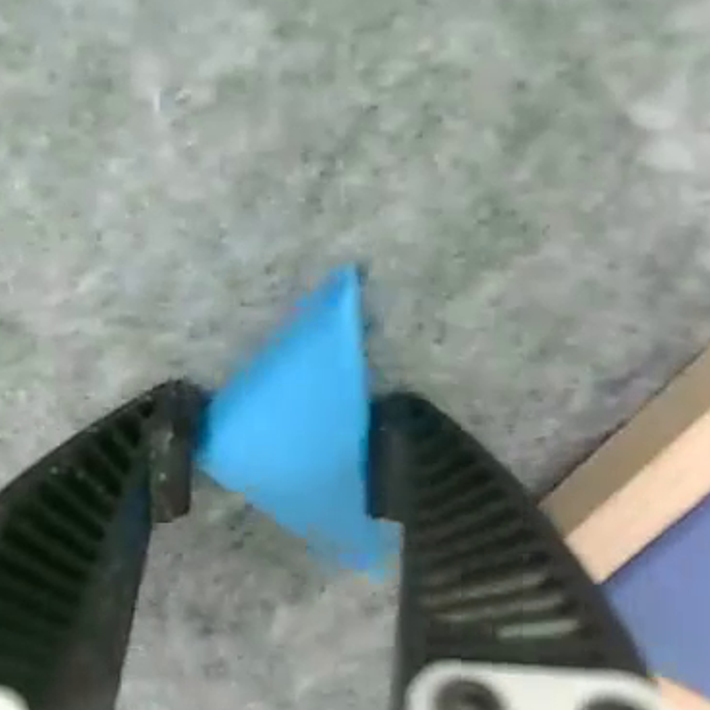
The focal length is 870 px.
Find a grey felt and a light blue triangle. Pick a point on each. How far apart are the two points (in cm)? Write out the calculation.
Grey felt: at (14, 62), depth: about 10.3 cm
Light blue triangle: at (303, 363), depth: about 11.9 cm
Difference in the image plane: about 5.1 cm
Depth difference = 11.9 - 10.3 = 1.6 cm
Distance = sqrt(difference in the image plane^2 + depth difference^2) = sqrt(5.1^2 + 1.6^2) = 5.3 cm
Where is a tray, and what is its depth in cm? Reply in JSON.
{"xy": [709, 411], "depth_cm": 11.5}
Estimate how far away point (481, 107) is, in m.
0.11
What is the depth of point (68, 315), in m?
0.12
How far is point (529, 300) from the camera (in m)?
0.12
